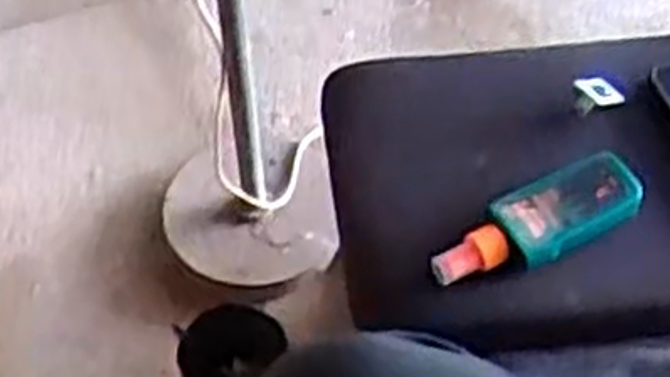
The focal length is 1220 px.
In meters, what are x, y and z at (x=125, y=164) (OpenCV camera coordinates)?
(-0.209, -0.025, 1.225)

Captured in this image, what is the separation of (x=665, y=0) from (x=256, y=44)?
18.03 inches

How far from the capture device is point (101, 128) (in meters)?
1.24

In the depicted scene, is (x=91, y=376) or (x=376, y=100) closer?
(x=376, y=100)

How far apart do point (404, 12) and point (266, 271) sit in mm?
363

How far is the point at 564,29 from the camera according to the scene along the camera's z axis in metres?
1.31

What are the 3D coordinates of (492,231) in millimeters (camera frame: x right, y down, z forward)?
(104, 28, 799)

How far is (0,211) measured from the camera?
118.5 centimetres

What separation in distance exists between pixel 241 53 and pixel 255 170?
13.3cm

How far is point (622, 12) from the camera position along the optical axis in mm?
1323

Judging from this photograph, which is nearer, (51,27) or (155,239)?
(155,239)

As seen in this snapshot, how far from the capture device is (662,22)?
1.32 metres

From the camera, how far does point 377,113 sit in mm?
876

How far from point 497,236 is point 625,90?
0.17 metres

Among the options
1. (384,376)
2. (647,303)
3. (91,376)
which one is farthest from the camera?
(91,376)

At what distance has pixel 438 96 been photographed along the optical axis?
889mm

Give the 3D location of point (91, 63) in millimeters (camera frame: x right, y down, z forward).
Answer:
(-249, -129, 1258)

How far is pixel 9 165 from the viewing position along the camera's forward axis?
1.20 metres

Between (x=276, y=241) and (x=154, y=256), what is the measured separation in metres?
0.11

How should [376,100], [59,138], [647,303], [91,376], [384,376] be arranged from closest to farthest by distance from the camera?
1. [384,376]
2. [647,303]
3. [376,100]
4. [91,376]
5. [59,138]

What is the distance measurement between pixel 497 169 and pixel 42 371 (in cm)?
46.1

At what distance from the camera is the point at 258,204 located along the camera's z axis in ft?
3.64

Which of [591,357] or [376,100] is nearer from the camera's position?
[591,357]
